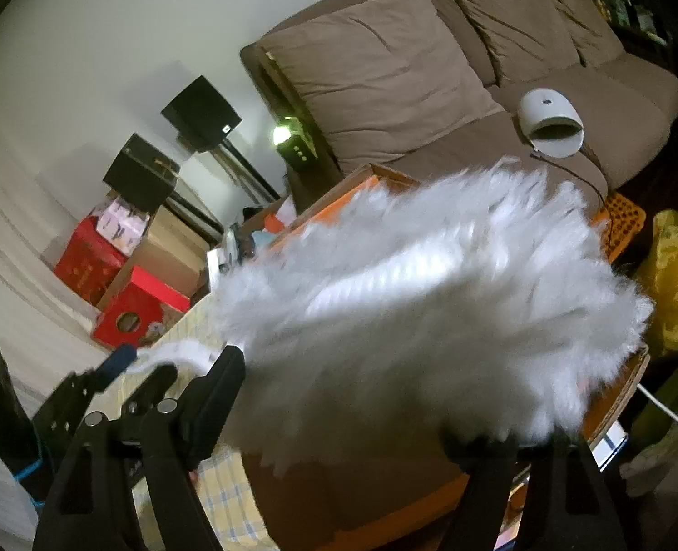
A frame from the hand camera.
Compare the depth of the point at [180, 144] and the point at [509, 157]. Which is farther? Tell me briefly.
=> The point at [180, 144], by depth.
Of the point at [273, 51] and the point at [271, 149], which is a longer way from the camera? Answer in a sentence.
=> I think the point at [271, 149].
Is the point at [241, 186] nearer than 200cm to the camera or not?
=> Yes.
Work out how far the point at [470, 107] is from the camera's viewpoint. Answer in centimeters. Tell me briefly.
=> Close to 64.0cm.
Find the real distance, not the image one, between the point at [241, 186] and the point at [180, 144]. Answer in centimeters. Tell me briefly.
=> Straight line: 30.9cm.
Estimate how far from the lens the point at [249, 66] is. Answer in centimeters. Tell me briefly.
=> Roughly 74.5cm from the viewpoint.
